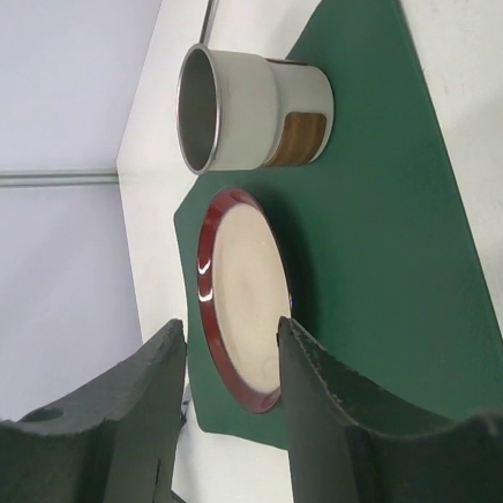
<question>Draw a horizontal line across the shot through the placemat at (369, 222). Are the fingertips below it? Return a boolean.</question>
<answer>True</answer>
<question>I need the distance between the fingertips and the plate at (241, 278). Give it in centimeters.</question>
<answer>27.2 cm</answer>
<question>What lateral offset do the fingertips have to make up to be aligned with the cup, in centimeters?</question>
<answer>Right by 1.0 cm</answer>
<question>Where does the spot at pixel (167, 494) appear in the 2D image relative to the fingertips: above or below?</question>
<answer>Below</answer>
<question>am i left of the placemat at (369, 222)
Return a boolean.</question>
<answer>True</answer>
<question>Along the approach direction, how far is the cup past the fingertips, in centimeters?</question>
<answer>15.2 cm</answer>
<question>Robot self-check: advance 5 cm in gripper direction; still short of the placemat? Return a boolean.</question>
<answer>True</answer>
